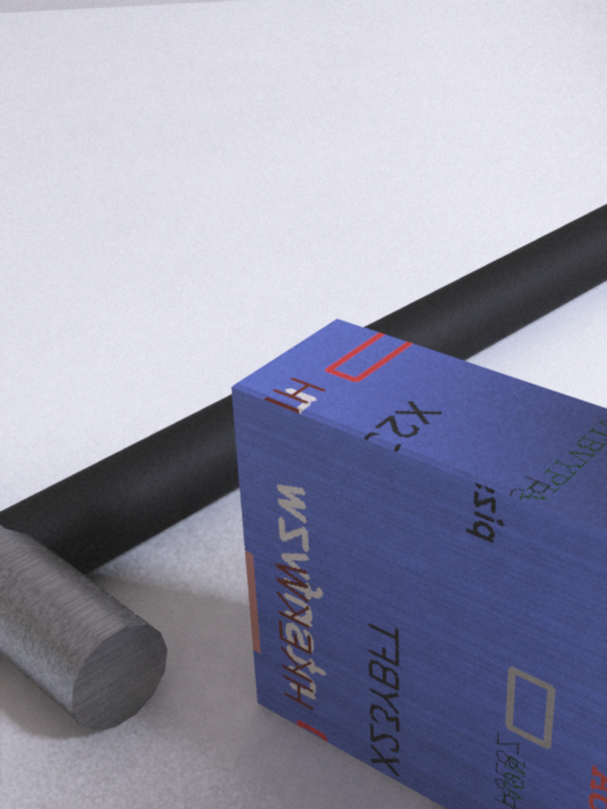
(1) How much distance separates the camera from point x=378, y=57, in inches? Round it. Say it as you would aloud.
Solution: Twenty-nine inches.
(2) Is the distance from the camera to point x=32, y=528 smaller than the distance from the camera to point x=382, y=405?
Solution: No.
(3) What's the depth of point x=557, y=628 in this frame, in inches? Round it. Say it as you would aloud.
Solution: Nine inches.
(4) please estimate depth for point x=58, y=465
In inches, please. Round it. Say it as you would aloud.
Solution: Sixteen inches.
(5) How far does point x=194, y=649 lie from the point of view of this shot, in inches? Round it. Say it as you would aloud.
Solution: Thirteen inches.
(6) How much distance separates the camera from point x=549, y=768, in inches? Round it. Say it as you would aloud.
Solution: Ten inches.
